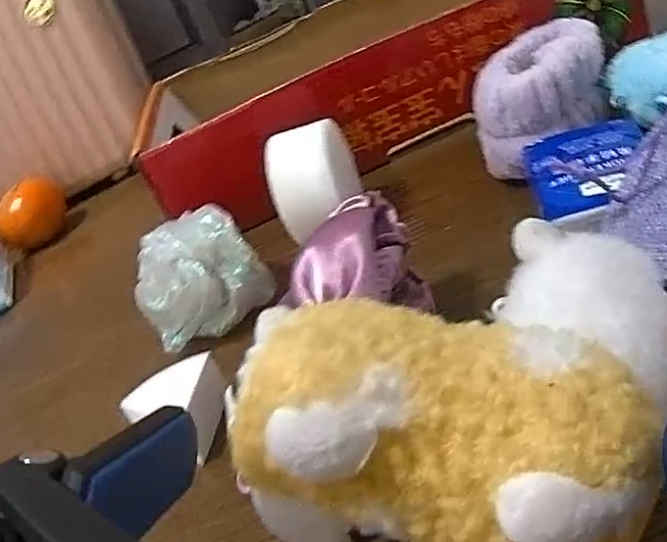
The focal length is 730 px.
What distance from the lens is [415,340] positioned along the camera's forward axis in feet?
0.514

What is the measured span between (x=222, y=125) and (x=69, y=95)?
286 millimetres

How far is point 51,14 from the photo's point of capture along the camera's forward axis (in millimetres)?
576

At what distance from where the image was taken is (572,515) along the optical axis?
128 millimetres

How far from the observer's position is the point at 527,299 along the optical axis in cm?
18.5

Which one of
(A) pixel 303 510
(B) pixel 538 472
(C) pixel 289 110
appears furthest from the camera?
(C) pixel 289 110

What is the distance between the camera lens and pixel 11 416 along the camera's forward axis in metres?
0.362

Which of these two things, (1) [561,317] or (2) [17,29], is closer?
(1) [561,317]

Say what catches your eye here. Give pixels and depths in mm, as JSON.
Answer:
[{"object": "plush", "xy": [467, 401], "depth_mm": 146}]

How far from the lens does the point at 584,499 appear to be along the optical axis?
0.129 m

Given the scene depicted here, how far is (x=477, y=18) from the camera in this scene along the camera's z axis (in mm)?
395

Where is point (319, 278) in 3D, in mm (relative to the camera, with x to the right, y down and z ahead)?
(-5, 3, 240)

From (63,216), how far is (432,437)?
1.732 feet

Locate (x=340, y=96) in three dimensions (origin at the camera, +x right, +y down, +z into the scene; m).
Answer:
(0.003, -0.097, 0.401)

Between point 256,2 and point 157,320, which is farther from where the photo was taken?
point 256,2

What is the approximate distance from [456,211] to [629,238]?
132 millimetres

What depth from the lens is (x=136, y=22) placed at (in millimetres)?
4557

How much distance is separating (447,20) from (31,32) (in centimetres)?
38.5
